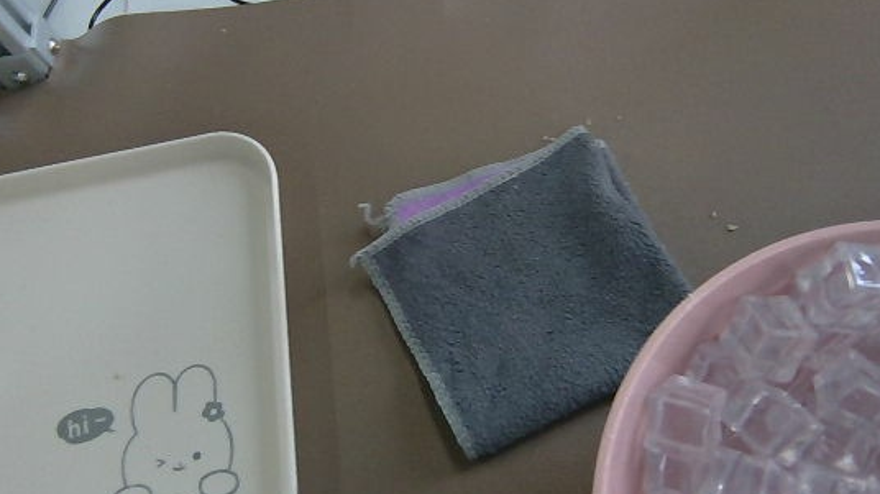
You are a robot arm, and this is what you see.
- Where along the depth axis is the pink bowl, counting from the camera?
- 256 millimetres
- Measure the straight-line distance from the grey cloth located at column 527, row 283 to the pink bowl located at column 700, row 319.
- 106 millimetres
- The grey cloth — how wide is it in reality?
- 124 millimetres
